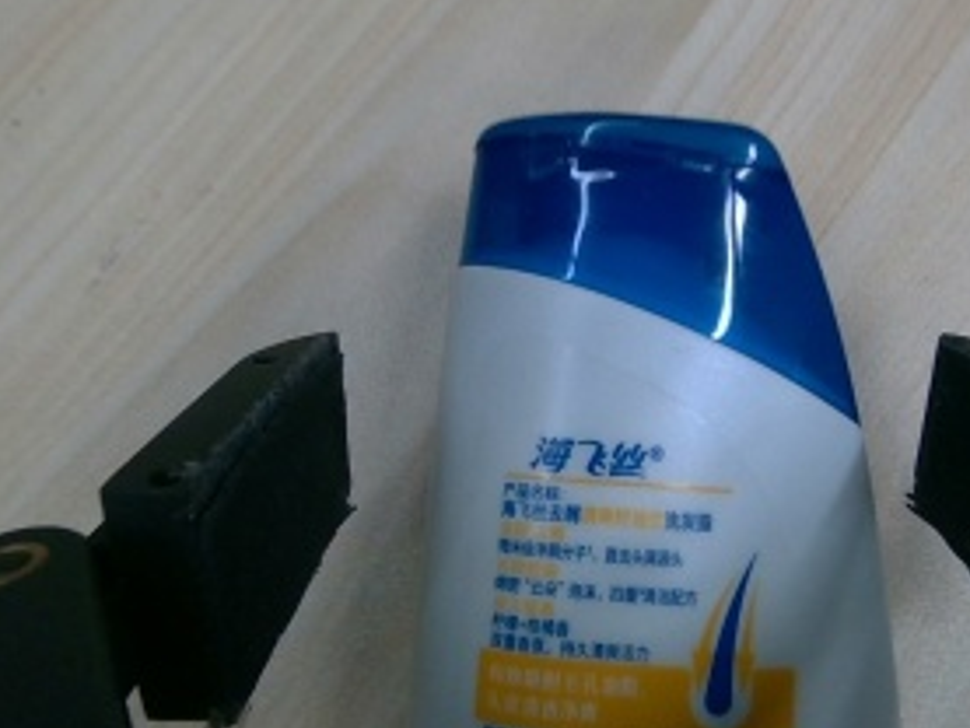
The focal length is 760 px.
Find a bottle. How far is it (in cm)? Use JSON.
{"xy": [660, 484], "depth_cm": 8.4}
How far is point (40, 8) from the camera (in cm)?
14.3
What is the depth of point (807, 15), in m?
0.132
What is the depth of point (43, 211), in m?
0.136
